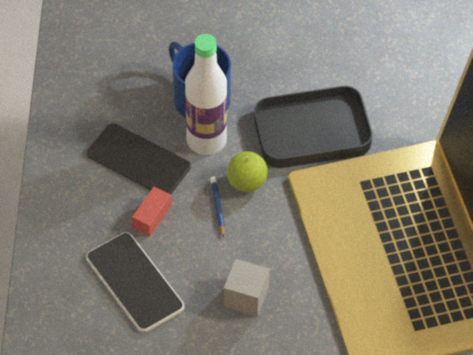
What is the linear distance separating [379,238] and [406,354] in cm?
19.4

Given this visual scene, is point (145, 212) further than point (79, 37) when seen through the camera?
No

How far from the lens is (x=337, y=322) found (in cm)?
266.6

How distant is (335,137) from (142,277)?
14.99 inches

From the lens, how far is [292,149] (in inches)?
111.84

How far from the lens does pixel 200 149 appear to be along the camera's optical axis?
2828 millimetres

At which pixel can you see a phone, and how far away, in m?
(134,282), 2.700 m

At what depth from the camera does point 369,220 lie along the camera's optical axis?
9.051 ft

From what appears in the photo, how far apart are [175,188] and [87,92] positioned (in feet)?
0.74

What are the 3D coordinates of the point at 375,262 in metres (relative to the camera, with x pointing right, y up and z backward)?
(0.200, -0.122, -2.717)

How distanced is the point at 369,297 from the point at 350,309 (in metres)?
0.03

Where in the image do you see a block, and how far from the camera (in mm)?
[151, 211], 2743 mm

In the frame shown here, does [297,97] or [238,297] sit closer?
[238,297]

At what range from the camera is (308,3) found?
3.01 meters

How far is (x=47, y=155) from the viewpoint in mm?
2835

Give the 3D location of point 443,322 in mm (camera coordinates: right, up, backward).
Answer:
(290, -204, -2660)

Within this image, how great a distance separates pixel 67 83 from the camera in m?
2.91

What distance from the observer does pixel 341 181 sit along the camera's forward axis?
9.178 ft
